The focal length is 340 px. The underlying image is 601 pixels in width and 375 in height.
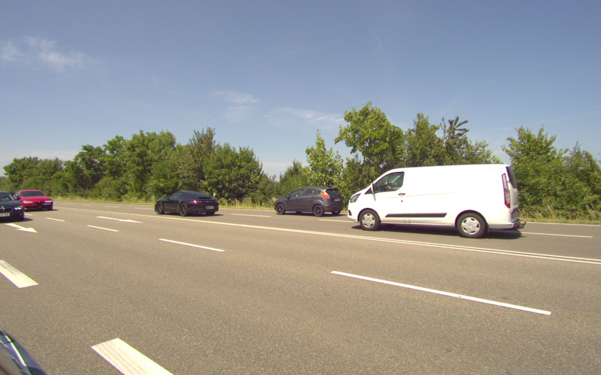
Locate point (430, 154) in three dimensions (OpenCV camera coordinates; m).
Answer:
(7.77, -1.94, 20.91)

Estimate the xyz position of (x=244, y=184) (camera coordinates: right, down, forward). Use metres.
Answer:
(-5.84, -0.28, 35.38)

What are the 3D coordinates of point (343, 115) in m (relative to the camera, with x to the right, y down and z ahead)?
(3.00, -4.91, 24.02)

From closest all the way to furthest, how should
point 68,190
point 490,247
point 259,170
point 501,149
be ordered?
1. point 490,247
2. point 501,149
3. point 259,170
4. point 68,190

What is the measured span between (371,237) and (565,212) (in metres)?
4.52

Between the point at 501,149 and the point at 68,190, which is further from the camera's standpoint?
the point at 68,190

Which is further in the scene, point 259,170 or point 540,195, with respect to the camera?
point 259,170

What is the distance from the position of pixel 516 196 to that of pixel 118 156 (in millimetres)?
52825

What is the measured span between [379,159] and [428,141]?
309 centimetres

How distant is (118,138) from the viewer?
165ft

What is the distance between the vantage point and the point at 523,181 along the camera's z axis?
28.5 ft

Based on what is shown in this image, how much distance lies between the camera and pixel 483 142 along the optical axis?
2042 centimetres

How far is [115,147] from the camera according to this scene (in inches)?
1939

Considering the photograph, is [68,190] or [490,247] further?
[68,190]

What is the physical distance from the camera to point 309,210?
663 inches

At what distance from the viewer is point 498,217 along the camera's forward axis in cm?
896

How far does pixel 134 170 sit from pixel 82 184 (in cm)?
2538

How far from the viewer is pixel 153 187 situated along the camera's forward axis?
126 feet

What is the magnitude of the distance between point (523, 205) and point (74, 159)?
222 ft

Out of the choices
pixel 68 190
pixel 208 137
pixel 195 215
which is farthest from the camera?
pixel 68 190

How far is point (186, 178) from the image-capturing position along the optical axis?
34206mm

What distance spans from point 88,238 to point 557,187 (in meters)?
12.9

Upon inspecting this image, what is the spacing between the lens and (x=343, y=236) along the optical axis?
32.9ft
